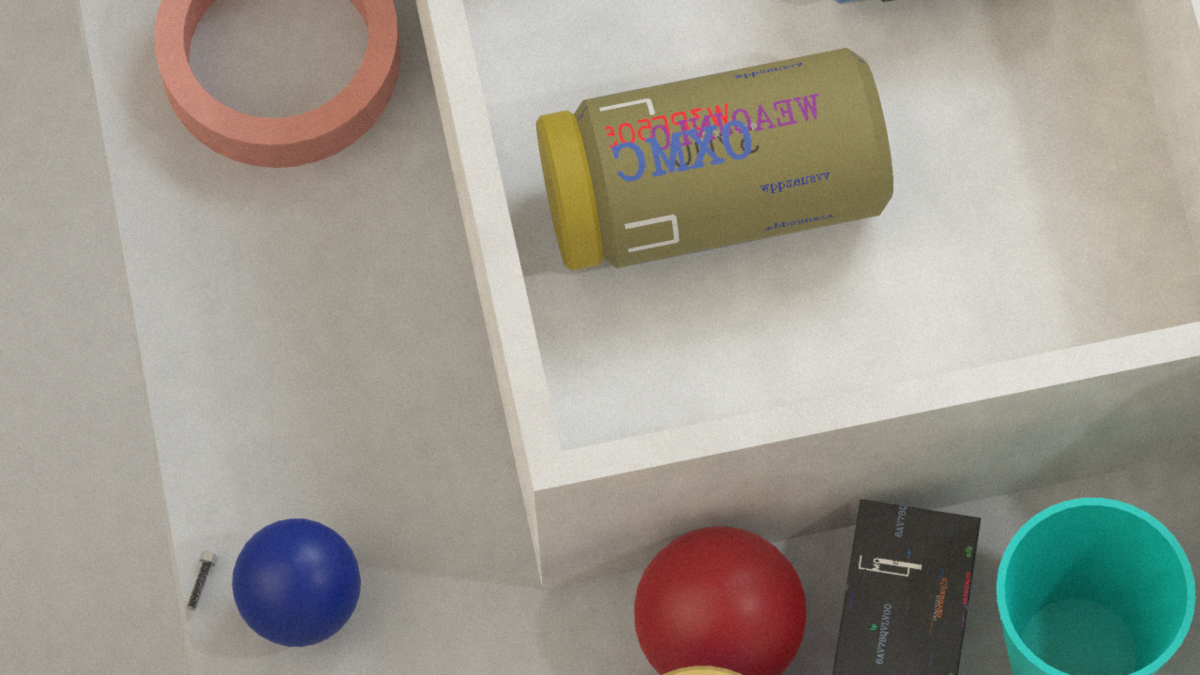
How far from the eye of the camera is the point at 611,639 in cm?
174.4

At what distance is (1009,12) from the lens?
183.5 cm

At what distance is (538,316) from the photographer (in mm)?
1790

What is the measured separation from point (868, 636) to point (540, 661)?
0.435 feet

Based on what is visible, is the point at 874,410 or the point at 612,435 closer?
the point at 874,410

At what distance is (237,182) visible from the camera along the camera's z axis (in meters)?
1.816

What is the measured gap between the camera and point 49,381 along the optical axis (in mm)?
2453

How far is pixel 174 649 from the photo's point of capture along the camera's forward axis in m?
2.397

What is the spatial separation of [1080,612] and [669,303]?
0.207 meters

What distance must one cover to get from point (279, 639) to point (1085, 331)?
34.7cm

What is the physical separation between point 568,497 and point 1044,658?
0.697ft

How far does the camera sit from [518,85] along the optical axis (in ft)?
5.992

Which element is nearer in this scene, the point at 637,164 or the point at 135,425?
the point at 637,164

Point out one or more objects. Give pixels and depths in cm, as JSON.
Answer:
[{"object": "jar", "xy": [716, 160], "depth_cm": 174.1}, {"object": "ball", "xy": [296, 582], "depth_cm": 170.3}]

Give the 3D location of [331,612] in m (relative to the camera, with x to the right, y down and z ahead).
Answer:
(-0.103, 0.106, 1.711)

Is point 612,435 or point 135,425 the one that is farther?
point 135,425

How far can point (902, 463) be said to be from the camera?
170.0 centimetres

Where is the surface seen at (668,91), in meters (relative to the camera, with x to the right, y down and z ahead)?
(0.027, -0.097, 1.759)
